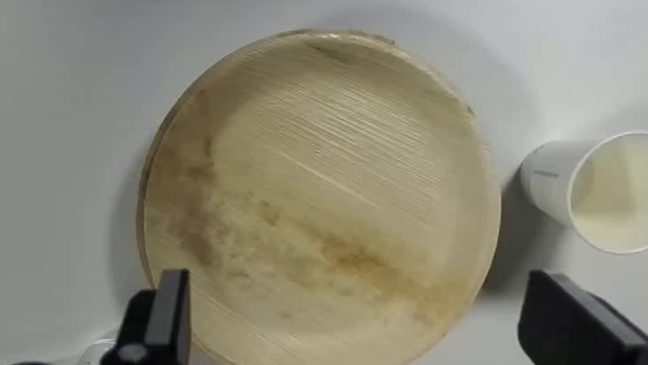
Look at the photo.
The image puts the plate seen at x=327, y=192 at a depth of 0.44 meters.
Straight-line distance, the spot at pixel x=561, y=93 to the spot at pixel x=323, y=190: 0.20 meters.
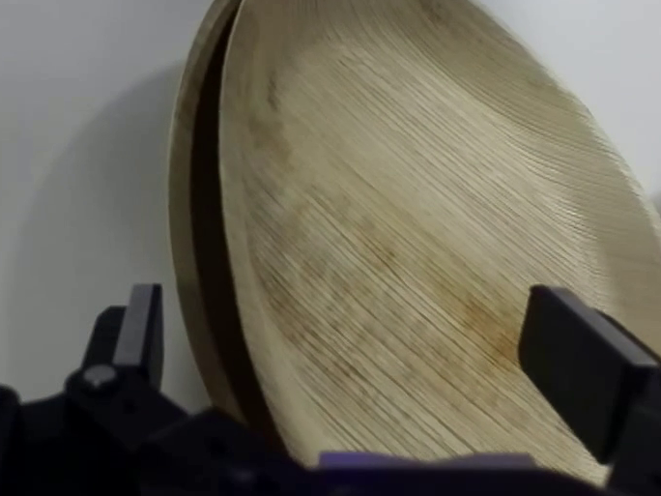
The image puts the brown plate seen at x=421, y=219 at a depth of 0.26 meters.
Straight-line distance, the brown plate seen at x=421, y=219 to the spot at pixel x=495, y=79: 0.10 meters.
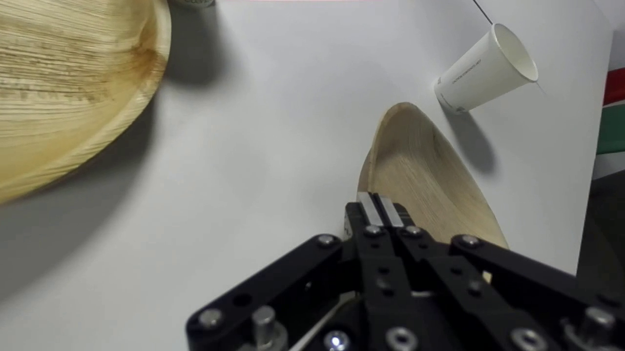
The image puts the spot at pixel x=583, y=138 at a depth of 0.69 meters.
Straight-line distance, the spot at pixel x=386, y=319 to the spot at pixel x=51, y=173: 0.15 meters.
